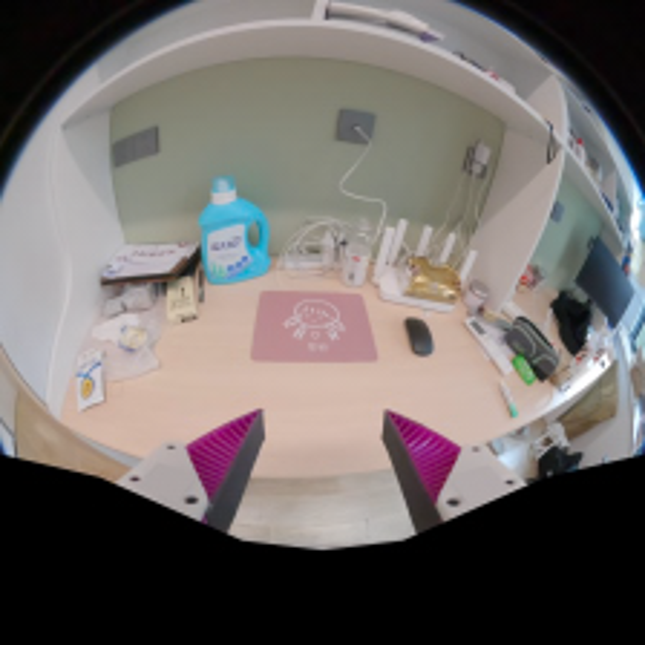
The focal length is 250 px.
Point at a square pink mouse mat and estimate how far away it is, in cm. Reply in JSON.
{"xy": [312, 326], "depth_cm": 56.1}
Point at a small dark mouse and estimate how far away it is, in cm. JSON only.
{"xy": [418, 335], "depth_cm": 53.6}
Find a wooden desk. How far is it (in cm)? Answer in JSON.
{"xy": [203, 390], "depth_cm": 42.2}
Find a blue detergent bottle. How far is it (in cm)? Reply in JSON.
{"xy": [234, 231], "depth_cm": 53.9}
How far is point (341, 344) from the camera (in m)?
0.54
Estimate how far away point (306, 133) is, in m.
0.48
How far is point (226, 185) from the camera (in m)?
0.47
